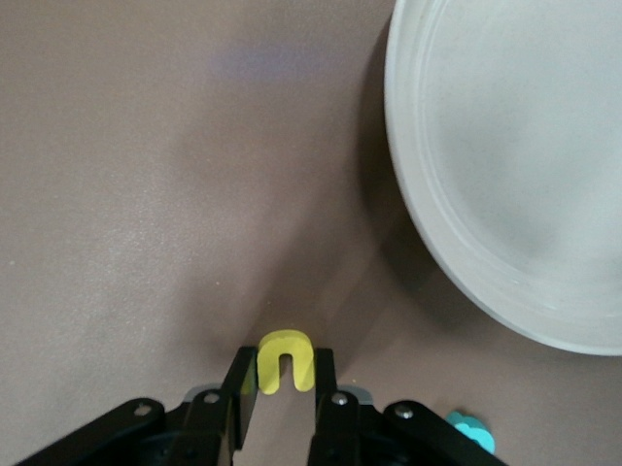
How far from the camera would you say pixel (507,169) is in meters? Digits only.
0.152
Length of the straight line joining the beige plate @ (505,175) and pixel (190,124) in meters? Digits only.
0.126
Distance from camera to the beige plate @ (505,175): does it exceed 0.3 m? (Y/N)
N
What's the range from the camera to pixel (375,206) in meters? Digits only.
0.153
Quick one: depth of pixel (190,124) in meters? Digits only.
0.143
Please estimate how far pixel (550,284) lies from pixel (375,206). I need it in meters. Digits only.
0.083
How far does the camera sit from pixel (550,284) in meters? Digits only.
0.159
